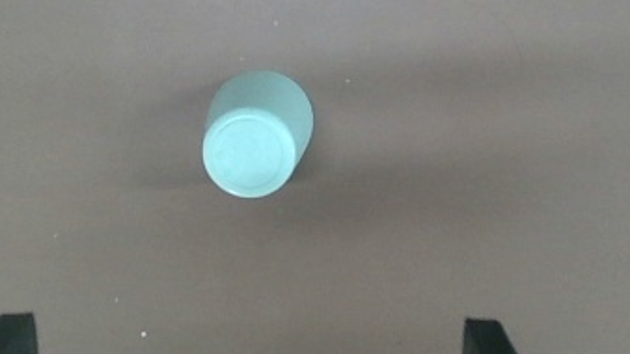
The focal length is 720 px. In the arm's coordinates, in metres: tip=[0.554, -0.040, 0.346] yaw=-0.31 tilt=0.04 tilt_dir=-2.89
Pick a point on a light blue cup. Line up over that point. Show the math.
Light blue cup: at (260, 112)
Where the gripper would land: (300, 94)
Offset right in the image ≈ -0.021 m
Offset up in the image ≈ 0.002 m
Image right, in the arm's axes = (cos(yaw), sin(yaw)) = (cos(-0.31), sin(-0.31)) = (0.952, -0.305)
Image up, in the arm's axes = (-sin(yaw), cos(yaw)) = (0.305, 0.952)
Move = offset right · image right + offset up · image up = -0.021 · (0.952, -0.305) + 0.002 · (0.305, 0.952) = (-0.019, 0.008) m
New position = tip + move = (0.554, -0.040) + (-0.019, 0.008) = (0.535, -0.032) m
Distance to move = √((-0.019)² + 0.008²) = 0.021 m
Lined up before the move (within 0.02 m)? 0.021 ≥ 0.02, so no
